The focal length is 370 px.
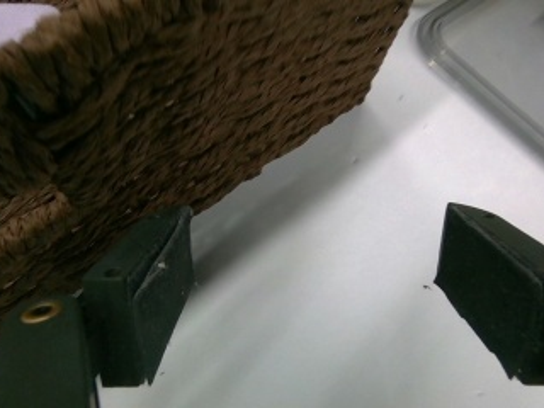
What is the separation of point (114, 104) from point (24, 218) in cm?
4.4

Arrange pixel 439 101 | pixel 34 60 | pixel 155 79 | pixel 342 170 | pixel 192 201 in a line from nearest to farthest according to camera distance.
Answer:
1. pixel 34 60
2. pixel 155 79
3. pixel 192 201
4. pixel 342 170
5. pixel 439 101

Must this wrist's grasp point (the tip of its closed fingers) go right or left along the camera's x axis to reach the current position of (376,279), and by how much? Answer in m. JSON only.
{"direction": "right", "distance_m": 0.035}

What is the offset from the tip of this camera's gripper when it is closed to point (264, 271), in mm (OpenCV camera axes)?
(-16, 22, 50)

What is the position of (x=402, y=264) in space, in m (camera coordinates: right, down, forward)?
(0.061, 0.028, 0.172)

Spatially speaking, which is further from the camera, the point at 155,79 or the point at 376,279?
the point at 376,279

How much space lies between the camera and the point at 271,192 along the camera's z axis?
0.586 feet

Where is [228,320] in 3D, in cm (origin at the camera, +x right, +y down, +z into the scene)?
(-1.8, 4.8, 15.4)

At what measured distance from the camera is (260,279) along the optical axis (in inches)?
6.37

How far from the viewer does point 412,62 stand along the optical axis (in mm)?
224

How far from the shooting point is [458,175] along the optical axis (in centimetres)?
19.4

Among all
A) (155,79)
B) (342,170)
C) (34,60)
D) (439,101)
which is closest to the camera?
(34,60)

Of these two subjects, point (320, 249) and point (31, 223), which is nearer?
point (31, 223)

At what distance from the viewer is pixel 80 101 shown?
7.2 centimetres

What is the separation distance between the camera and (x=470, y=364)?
15.7 centimetres

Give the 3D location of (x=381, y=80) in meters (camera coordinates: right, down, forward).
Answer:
(0.065, -0.073, 0.215)

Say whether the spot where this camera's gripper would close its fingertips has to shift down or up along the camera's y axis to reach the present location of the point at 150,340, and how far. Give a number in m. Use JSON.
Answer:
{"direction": "down", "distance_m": 0.020}

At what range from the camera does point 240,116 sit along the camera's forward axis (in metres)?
0.133

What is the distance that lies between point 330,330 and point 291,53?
0.111 m

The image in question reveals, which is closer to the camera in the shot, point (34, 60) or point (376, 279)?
point (34, 60)

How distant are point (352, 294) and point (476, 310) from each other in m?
0.082

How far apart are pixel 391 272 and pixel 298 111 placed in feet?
0.280

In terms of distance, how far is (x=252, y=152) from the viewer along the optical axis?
159mm

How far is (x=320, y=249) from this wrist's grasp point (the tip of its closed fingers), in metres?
0.060

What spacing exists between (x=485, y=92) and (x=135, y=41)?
0.717ft

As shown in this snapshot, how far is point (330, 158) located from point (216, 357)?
4.26 inches

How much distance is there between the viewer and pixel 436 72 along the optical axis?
0.730 feet
